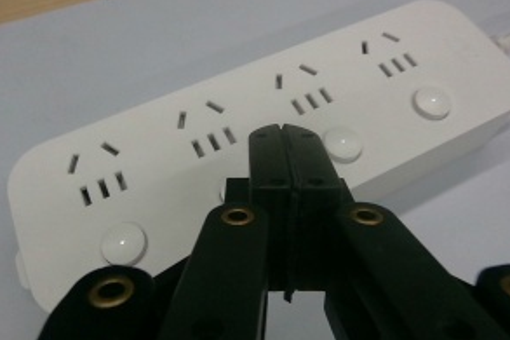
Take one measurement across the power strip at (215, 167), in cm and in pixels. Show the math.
Actual span ~ 19.8 cm
Edge pixels: (19, 241), (506, 58)
Span in the image = sqrt((506 - 19)**2 + (241 - 58)**2) = 520 px
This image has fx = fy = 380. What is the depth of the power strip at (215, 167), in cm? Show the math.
Distance = focal length * actual span / span in the image = 380 * 19.8 / 520 = 14.5 cm
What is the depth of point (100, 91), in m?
0.19
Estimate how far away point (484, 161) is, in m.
0.17
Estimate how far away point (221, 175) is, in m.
0.13
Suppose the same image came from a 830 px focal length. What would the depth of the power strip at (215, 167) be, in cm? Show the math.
Distance = focal length * actual span / span in the image = 830 * 19.8 / 520 = 31.6 cm
